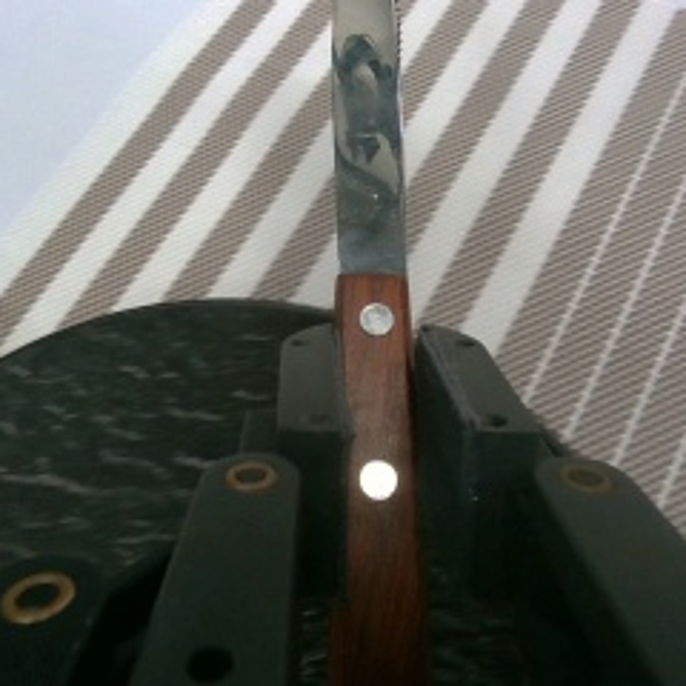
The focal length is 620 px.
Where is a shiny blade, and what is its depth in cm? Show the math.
Location: (367, 127)
Opposite edges: (336, 138), (402, 136)
Size in the image = √((402 - 336)² + (138 - 136)²) = 66 px
Real size ≈ 1.2 cm
Distance = focal length × real size / size in the image = 620 × 1.2 / 66 = 11.3 cm
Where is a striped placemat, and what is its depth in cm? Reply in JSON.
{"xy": [667, 161], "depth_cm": 18.5}
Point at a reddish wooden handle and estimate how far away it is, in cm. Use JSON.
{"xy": [375, 641], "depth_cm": 8.0}
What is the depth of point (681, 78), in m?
0.195
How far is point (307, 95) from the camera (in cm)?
20.8
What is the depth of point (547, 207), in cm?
18.3
